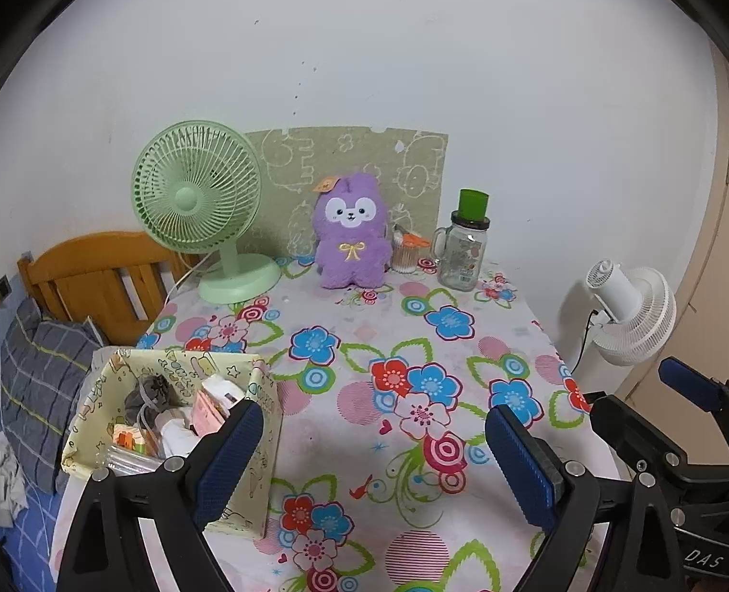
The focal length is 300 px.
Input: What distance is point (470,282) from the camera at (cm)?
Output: Depth: 52.5 centimetres.
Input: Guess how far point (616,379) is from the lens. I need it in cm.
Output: Close to 96.8 centimetres.
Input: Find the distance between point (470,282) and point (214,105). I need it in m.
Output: Approximately 0.626 metres.
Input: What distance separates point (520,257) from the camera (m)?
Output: Roughly 0.660 metres from the viewpoint.
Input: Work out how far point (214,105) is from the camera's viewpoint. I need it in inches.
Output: Roughly 17.7 inches.
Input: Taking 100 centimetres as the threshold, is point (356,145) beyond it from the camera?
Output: no
